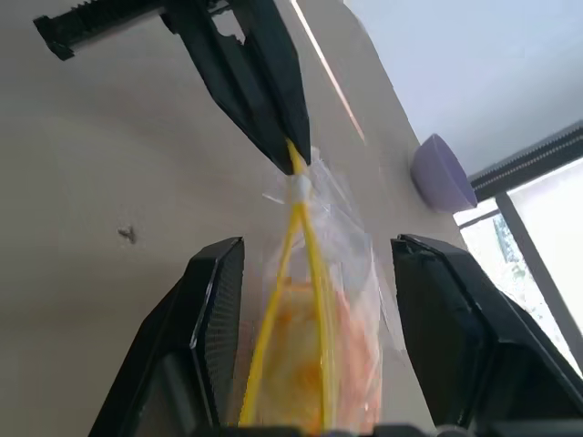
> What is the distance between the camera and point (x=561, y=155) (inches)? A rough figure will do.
Around 32 in.
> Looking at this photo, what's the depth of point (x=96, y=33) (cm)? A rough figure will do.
Somewhere near 13 cm.
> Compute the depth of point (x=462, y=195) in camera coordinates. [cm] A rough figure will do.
The depth is 51 cm.
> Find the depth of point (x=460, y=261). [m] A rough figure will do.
Roughly 0.07 m.
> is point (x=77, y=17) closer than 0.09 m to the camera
no
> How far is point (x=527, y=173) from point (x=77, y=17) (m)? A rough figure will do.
Roughly 0.94 m.
